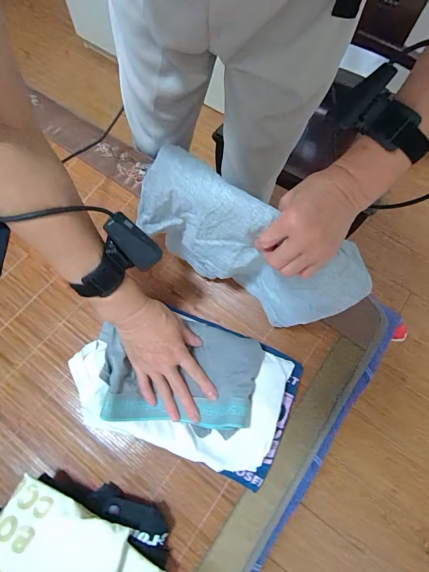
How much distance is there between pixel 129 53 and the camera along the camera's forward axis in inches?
20.27

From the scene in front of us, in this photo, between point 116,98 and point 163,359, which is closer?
point 163,359

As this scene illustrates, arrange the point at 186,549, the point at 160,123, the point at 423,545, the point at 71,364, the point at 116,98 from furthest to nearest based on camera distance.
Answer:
1. the point at 116,98
2. the point at 423,545
3. the point at 160,123
4. the point at 71,364
5. the point at 186,549

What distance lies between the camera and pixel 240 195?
343 millimetres

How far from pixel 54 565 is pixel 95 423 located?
152 mm

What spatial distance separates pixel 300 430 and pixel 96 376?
12.24 inches

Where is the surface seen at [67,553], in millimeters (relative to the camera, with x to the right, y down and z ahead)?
(-169, 308, 374)

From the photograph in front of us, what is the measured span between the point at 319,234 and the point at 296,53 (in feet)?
0.948

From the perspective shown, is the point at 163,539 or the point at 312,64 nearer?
the point at 163,539

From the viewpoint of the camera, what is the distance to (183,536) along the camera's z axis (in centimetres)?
42.9

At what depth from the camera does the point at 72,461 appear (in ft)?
1.496

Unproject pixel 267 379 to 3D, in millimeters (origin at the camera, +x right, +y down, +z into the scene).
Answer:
(76, 134, 468)

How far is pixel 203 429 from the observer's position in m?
0.440

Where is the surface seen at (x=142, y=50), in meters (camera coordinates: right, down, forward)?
(-0.110, -0.362, 0.501)

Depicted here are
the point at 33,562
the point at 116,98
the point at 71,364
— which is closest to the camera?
the point at 33,562

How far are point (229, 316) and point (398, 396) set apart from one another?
0.782 meters

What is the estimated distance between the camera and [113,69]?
5.021 feet

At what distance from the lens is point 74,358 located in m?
0.495

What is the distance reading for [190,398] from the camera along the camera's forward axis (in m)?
0.441

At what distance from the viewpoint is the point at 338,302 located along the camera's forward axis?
399mm

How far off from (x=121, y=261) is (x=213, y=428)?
0.246m

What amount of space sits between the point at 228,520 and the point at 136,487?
132mm

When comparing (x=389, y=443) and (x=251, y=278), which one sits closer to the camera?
(x=251, y=278)
